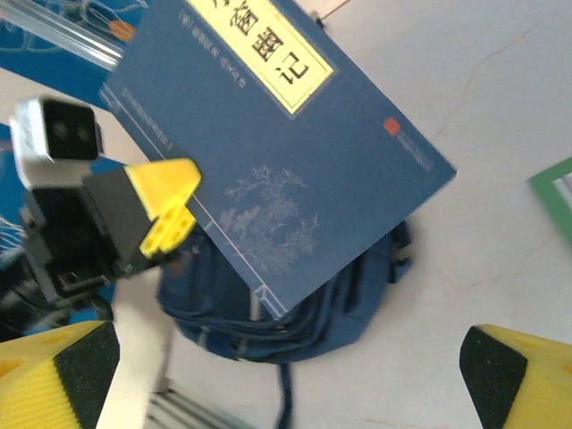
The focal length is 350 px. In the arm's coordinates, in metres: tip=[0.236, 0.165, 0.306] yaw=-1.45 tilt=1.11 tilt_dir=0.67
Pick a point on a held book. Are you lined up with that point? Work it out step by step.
Held book: at (286, 152)
Spot straight below the gripper: (557, 359)
Error right in the picture ≈ -0.045 m
Error up in the picture ≈ 0.098 m
Picture right, in the arm's axes = (cos(yaw), sin(yaw)) = (cos(-1.45), sin(-1.45)) = (0.121, -0.993)
Picture up, in the arm's axes = (-sin(yaw), cos(yaw)) = (0.993, 0.121)
Move = error right * picture right + error up * picture up = -0.045 * (0.121, -0.993) + 0.098 * (0.993, 0.121) = (0.092, 0.057) m
New position = tip + move = (0.236, 0.165) + (0.092, 0.057) = (0.328, 0.222) m
Length of the move = sqrt(0.092^2 + 0.057^2) = 0.108 m
Lined up (within 0.02 m)? 0.108 >= 0.02, so no
